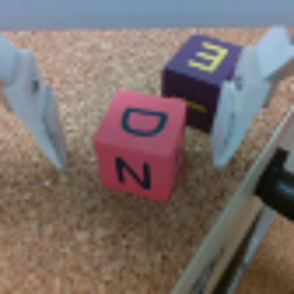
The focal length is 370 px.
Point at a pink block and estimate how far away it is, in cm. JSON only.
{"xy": [138, 141], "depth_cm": 15.6}
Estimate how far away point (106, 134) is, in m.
0.158
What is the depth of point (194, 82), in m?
0.183
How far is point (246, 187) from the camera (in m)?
0.209
